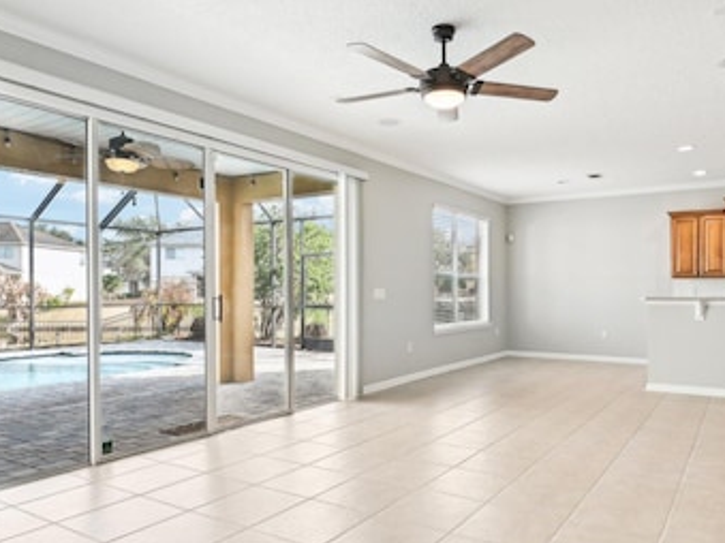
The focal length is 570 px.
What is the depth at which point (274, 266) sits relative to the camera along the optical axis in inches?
242

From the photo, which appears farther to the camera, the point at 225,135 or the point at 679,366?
the point at 679,366

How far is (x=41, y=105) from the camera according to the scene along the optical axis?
390cm

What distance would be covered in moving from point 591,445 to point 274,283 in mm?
3712

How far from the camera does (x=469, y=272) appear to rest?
898 centimetres

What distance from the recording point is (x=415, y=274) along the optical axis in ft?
23.4

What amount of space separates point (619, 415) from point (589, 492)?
2159 mm

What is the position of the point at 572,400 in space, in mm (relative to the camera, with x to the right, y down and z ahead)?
(2216, 1362, 5646)

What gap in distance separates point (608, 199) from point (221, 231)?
5882mm

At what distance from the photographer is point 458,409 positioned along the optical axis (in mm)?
5372

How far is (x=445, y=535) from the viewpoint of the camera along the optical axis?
2610 millimetres

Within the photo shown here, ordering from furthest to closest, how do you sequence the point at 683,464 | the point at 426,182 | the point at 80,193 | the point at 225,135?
1. the point at 426,182
2. the point at 225,135
3. the point at 80,193
4. the point at 683,464

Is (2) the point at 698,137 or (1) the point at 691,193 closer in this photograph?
(2) the point at 698,137

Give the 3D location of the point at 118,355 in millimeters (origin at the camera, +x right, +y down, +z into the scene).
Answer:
(-1821, 659, 4567)

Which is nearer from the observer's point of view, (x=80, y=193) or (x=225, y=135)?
(x=80, y=193)

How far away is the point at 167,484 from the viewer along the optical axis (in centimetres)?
355

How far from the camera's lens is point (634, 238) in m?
8.42

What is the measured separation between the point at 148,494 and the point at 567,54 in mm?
3827

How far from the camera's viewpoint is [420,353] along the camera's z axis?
7.27 m

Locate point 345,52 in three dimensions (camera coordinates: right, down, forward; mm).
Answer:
(-85, -1461, 3923)

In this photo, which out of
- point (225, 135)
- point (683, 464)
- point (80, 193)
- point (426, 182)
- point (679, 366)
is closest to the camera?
point (683, 464)

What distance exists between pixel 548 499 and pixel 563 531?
1.37 ft

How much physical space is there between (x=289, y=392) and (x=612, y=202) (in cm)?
611
